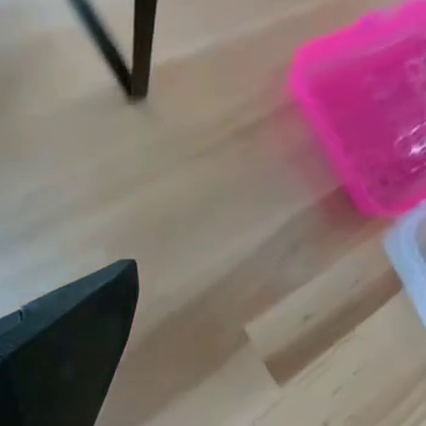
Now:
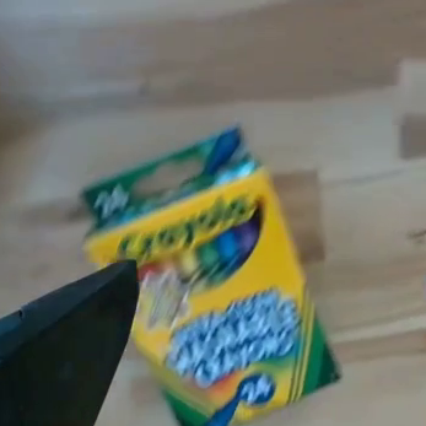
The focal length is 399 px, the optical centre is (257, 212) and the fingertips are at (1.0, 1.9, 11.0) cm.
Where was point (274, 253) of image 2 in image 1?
out of view
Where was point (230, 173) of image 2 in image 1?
out of view
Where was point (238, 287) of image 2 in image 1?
out of view
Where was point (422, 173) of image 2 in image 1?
[299, 387]
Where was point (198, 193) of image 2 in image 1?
out of view
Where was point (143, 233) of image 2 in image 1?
out of view
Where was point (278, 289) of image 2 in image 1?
out of view
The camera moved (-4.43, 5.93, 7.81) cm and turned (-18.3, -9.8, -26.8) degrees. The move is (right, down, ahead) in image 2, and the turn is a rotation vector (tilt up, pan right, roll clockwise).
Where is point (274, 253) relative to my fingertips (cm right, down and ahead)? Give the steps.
Match in image 1: out of view, so can't triangulate
Estimated depth ≈ 16.7 cm
Right of the camera = (x − centre x) × depth / focal length = (274 − 257) × 16.7 / 399 = 0.7 cm
Down from the camera = (y − centre y) × depth / focal length = (253 − 212) × 16.7 / 399 = 1.7 cm
From the fingertips = (right, down, depth) − fingertips = (0.7, 1.7, 16.7) − (1.0, 1.9, 11.0) = (-0.3, -0.2, 5.7) cm
Between the fingers? no
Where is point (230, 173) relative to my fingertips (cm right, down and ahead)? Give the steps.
Match in image 1: out of view, so can't triangulate
Estimated depth ≈ 16.6 cm
Right of the camera = (x − centre x) × depth / focal length = (230 − 257) × 16.6 / 399 = -1.1 cm
Down from the camera = (y − centre y) × depth / focal length = (173 − 212) × 16.6 / 399 = -1.6 cm
From the fingertips = (right, down, depth) − fingertips = (-1.1, -1.6, 16.6) − (1.0, 1.9, 11.0) = (-2.1, -3.5, 5.6) cm
Between the fingers? no
